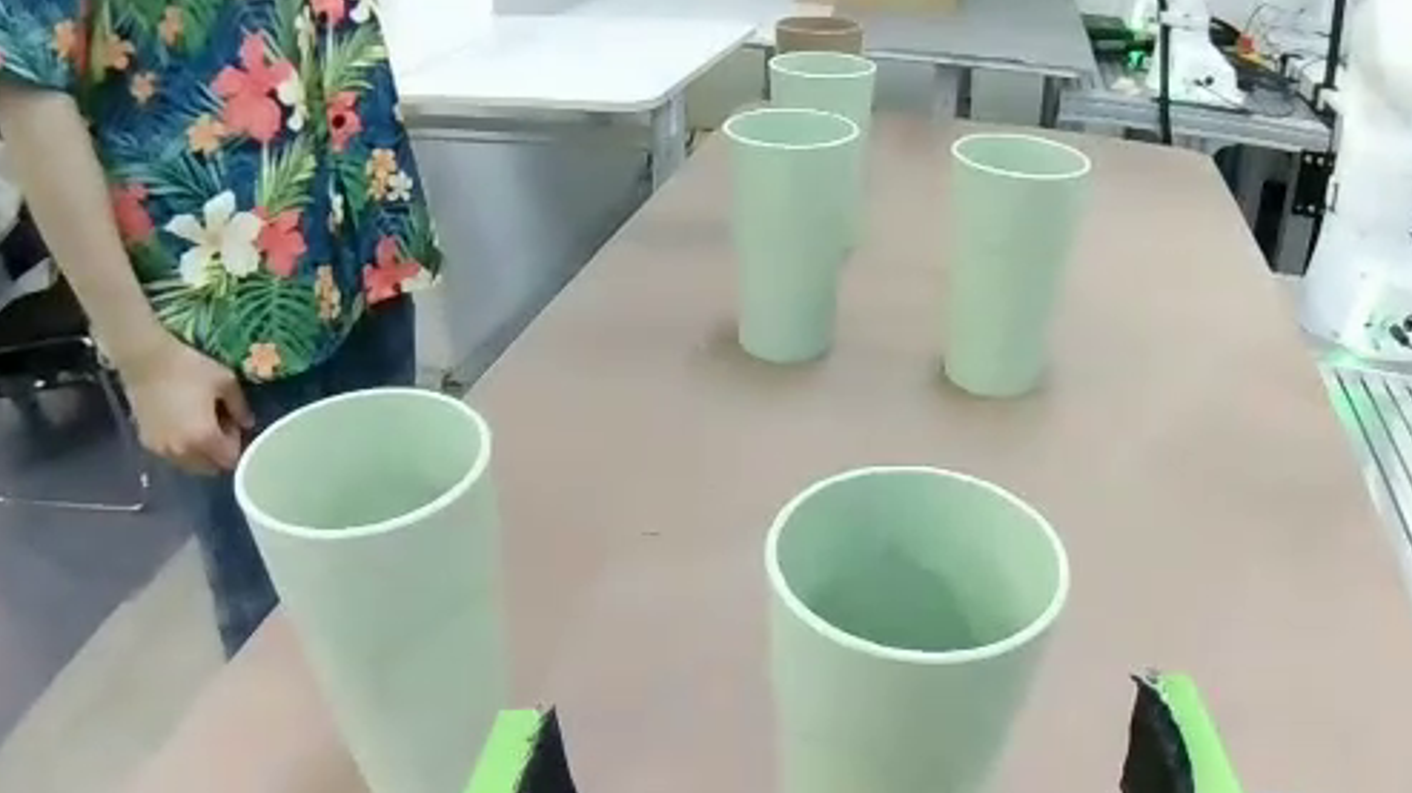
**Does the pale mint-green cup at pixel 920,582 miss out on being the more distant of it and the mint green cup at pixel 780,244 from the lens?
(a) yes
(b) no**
(a)

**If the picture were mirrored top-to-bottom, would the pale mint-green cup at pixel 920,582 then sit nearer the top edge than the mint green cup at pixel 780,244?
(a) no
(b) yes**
(b)

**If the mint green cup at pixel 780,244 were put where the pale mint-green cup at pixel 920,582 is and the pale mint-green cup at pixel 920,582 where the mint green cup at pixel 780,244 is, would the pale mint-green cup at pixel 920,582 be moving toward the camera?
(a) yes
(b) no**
(b)

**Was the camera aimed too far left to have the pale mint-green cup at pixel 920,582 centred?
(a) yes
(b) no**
(a)

